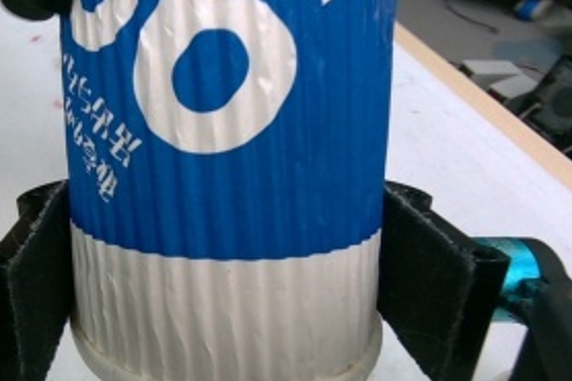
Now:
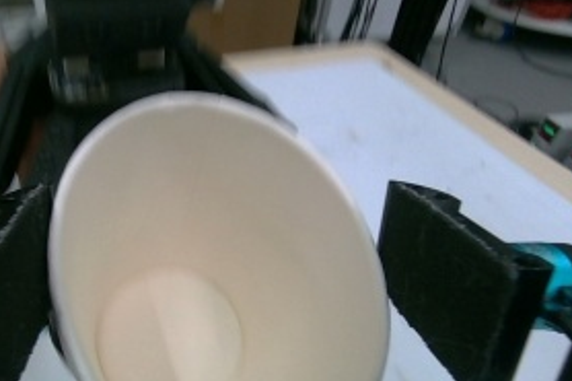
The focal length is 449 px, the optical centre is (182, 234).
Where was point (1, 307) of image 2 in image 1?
on the gripper
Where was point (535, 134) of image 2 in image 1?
hidden
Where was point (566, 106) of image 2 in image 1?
[479, 53]
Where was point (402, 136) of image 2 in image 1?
hidden
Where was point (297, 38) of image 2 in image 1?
out of view
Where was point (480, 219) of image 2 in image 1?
[406, 131]
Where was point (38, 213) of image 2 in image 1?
on the gripper
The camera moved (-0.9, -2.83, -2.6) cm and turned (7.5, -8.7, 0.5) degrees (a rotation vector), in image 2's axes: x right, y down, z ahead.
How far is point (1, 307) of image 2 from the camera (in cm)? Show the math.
In image 1: it moves with the camera, so can't triangulate
Depth ≈ 7.6 cm
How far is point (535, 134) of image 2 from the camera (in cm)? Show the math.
In image 1: hidden, so can't triangulate
Depth ≈ 156.0 cm
